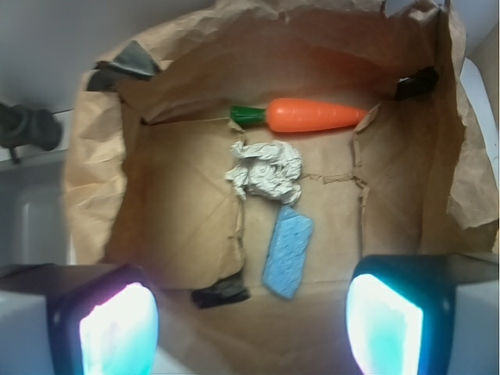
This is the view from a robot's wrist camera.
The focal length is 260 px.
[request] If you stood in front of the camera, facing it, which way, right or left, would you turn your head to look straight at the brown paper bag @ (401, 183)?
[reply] left
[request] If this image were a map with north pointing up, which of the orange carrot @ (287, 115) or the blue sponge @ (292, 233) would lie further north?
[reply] the orange carrot
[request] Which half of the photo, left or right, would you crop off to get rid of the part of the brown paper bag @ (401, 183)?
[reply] right
